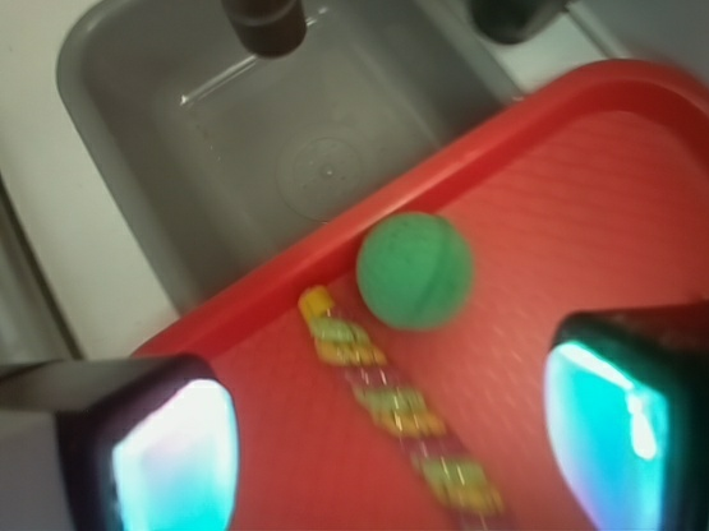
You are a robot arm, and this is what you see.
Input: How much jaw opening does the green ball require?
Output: 3.9cm
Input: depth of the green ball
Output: 13.5cm
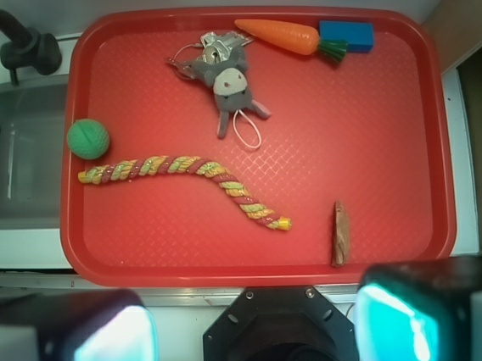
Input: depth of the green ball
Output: 26.4cm
